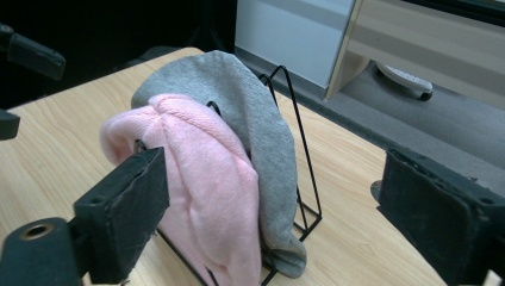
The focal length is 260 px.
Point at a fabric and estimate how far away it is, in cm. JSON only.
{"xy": [209, 222], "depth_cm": 17.2}
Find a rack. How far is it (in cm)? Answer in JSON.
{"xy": [311, 212], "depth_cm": 34.2}
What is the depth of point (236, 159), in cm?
18.4
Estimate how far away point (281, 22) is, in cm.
147.2
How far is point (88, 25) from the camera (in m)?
1.153
